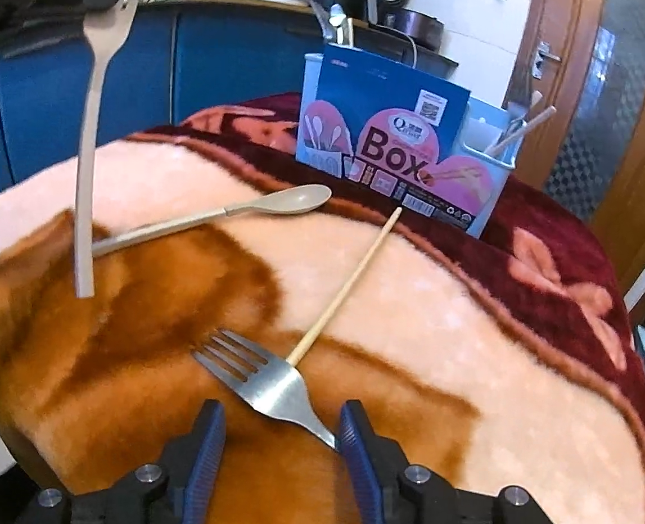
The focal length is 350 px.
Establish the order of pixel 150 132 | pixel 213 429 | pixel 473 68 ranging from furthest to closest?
pixel 473 68 → pixel 150 132 → pixel 213 429

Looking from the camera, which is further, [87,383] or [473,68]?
[473,68]

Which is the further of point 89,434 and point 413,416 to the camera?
point 413,416

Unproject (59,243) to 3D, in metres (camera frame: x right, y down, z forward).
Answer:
(-0.162, -0.019, 0.171)

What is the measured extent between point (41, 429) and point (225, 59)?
0.838 meters

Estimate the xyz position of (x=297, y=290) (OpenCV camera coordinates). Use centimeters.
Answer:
(-1.3, 1.5, 17.7)

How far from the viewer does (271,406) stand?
0.119 m

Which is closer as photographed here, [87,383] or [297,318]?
[87,383]

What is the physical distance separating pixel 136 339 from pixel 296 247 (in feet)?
0.352

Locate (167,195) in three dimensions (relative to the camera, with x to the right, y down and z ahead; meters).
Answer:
(-0.112, -0.053, 0.233)

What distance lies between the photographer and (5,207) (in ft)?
0.643

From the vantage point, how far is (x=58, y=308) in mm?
134

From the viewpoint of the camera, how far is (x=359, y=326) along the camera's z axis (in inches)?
6.48

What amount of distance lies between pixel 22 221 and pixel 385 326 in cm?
26.0

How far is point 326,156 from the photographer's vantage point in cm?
30.0

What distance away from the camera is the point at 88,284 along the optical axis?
0.113 metres

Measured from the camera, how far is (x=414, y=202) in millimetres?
283

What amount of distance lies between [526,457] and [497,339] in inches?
2.89

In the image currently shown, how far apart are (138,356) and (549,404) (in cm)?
21.0

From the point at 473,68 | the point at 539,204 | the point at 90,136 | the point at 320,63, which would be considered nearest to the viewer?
the point at 90,136

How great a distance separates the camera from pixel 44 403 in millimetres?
95

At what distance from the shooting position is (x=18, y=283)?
0.456 ft
